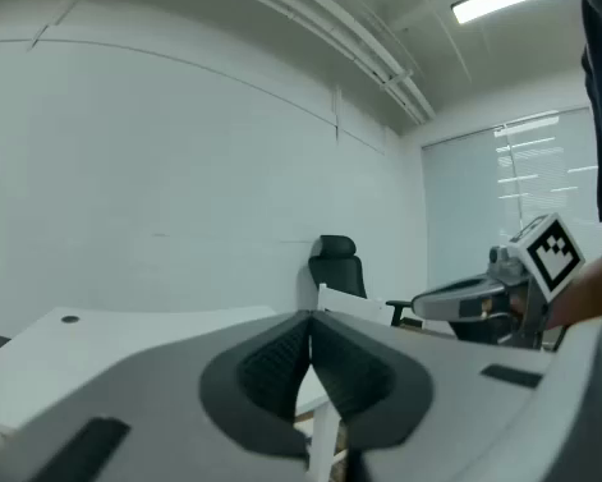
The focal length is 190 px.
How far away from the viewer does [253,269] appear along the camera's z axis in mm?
1128

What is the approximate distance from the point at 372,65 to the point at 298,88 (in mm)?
778

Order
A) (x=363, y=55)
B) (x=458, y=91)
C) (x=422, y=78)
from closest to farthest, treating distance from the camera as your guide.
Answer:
(x=363, y=55)
(x=458, y=91)
(x=422, y=78)

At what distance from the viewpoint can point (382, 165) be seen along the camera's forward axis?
1.990 metres

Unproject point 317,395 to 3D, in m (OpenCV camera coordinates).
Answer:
(0.038, 0.405, 0.439)

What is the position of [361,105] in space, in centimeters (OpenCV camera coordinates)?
(68.4, -155.0, 182.2)

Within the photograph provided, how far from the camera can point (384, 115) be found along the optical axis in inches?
83.32

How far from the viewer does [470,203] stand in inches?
66.34

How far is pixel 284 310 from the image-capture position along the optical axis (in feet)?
4.108

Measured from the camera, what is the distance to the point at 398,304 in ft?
4.095

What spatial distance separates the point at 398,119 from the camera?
2339 millimetres

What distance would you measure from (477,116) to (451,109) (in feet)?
1.176

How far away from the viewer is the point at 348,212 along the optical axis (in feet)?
5.303

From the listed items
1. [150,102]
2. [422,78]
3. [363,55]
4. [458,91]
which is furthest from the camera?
[422,78]

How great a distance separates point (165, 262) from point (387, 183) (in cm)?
219.8

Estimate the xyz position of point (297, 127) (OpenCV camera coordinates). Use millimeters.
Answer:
(-37, -853, 1295)

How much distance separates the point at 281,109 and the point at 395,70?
125.2 cm

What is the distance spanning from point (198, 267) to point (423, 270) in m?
2.375

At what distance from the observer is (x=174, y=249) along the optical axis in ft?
2.860

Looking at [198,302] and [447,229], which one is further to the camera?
[447,229]

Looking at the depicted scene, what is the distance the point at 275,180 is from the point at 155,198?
0.704 m

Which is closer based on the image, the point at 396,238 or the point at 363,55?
the point at 363,55

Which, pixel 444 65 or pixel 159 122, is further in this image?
pixel 444 65
